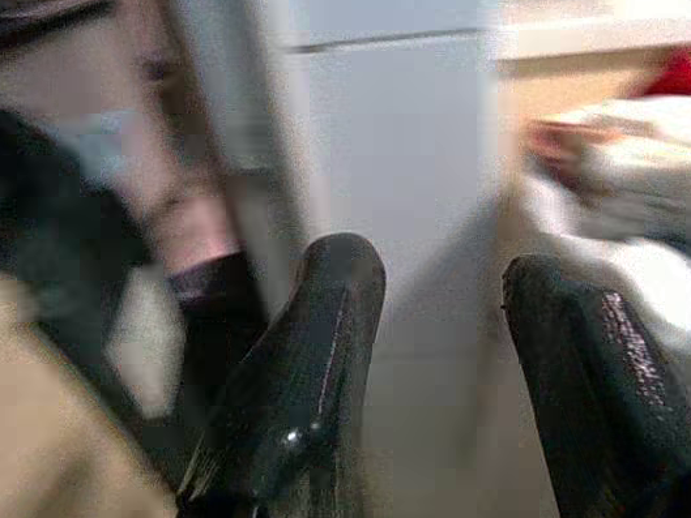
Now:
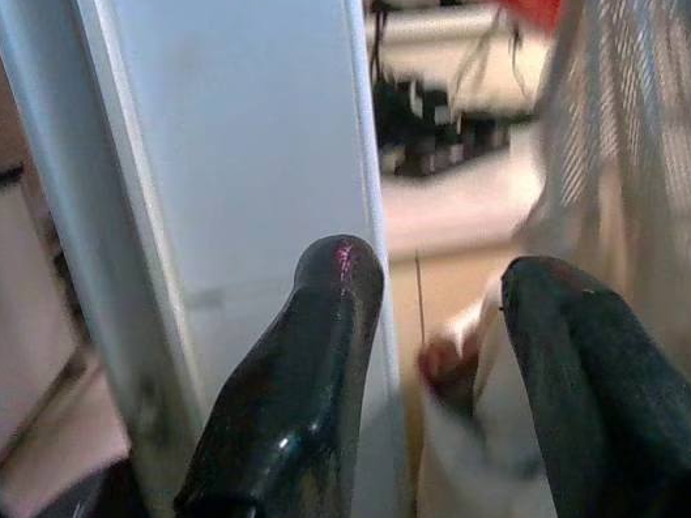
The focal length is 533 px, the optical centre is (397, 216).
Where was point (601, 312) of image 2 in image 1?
on the gripper
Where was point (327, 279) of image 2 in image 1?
on the gripper
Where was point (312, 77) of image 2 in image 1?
out of view
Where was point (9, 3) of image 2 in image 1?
out of view
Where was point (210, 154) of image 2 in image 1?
out of view
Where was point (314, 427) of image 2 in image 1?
on the gripper
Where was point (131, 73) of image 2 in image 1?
out of view
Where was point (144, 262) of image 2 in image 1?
out of view
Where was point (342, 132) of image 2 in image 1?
out of view
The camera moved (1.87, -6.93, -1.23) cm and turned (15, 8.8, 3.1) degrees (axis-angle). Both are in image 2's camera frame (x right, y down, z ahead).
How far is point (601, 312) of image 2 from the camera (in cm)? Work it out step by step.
Match in image 1: it moves with the camera, so can't triangulate
Depth by eye ≈ 7.2 cm
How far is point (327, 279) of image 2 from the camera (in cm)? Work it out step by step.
Match in image 1: it moves with the camera, so can't triangulate
Depth by eye ≈ 8.3 cm
